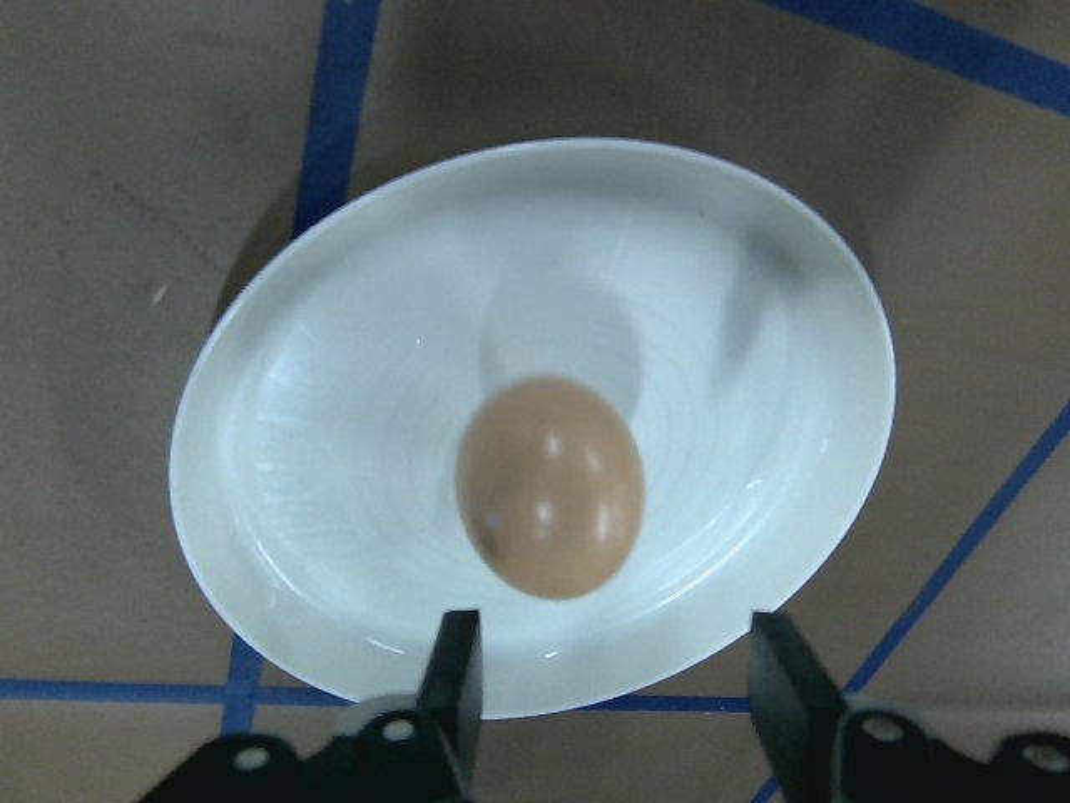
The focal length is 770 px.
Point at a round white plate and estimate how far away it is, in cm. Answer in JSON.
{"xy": [647, 271], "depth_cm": 18.6}
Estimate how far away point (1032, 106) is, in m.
0.187
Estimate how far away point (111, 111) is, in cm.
15.0
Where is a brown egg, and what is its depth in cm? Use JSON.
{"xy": [547, 460], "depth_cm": 20.6}
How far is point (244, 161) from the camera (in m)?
0.160
